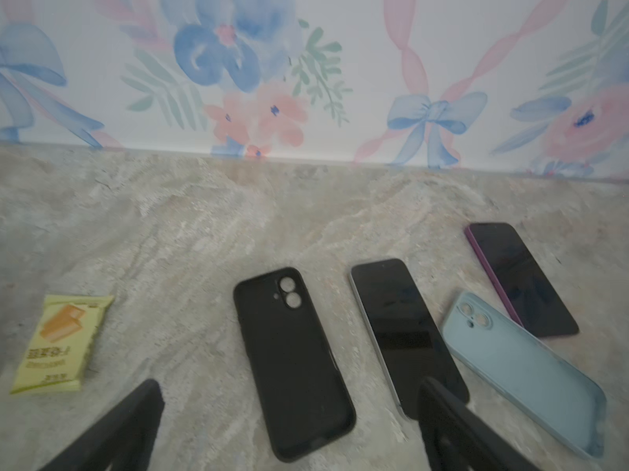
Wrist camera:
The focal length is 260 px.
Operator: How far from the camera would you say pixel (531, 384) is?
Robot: Around 28.1 cm.
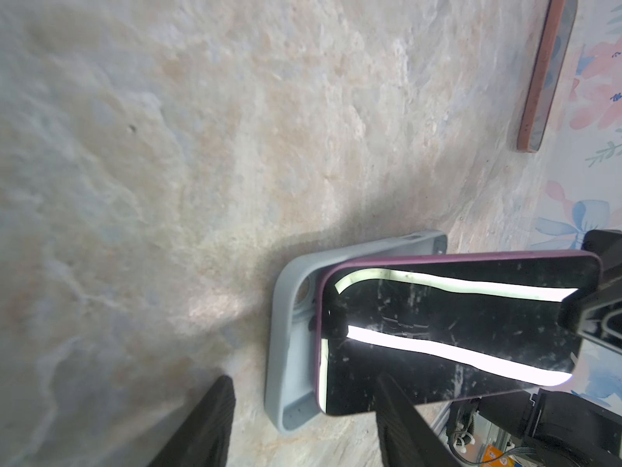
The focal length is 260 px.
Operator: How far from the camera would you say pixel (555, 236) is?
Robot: Around 56.3 cm.
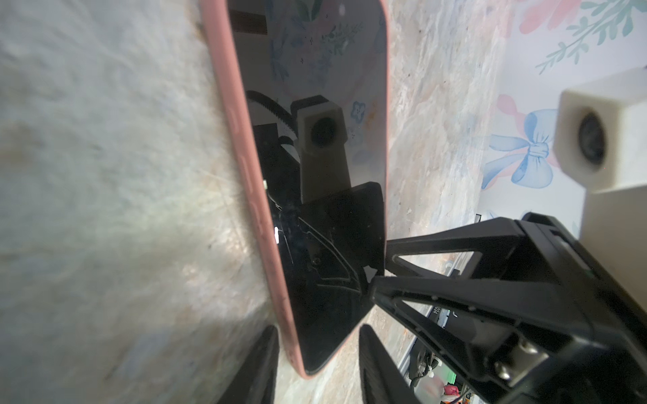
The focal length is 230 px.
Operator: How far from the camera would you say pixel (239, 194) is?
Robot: Around 7.3 cm.
